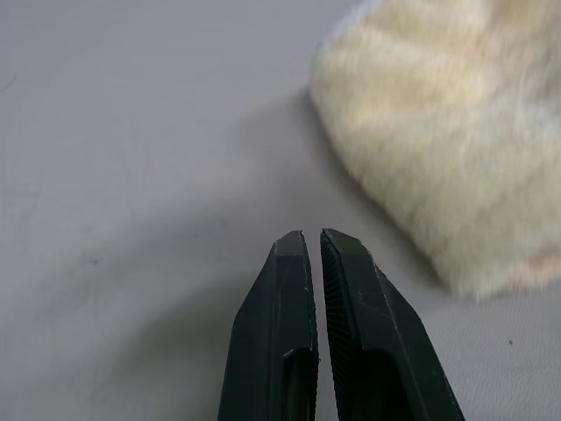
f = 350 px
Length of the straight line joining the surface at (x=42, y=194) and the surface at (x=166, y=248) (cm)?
7.8 centimeters
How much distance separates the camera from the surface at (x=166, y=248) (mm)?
133 millimeters
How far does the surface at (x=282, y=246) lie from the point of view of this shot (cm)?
8.5 centimeters
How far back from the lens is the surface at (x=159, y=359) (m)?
0.106 meters
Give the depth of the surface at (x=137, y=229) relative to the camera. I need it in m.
0.141 meters
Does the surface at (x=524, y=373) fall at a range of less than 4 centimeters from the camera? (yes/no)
No
